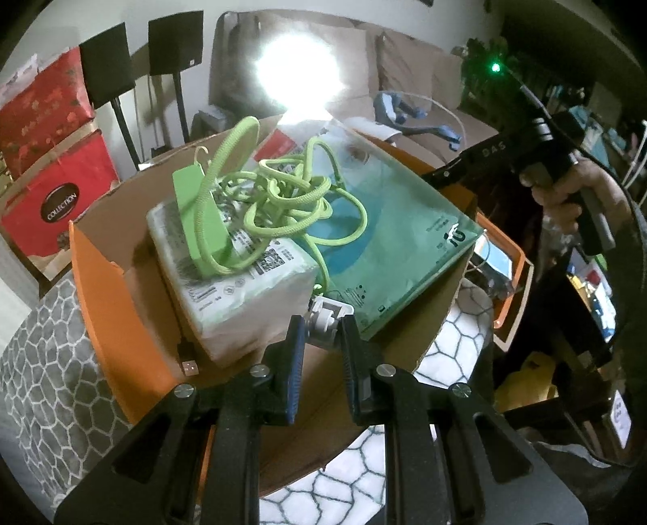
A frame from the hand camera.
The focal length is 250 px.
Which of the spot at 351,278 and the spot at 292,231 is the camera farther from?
The spot at 351,278

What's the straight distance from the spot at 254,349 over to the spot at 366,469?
0.131 m

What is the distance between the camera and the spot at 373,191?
0.207 m

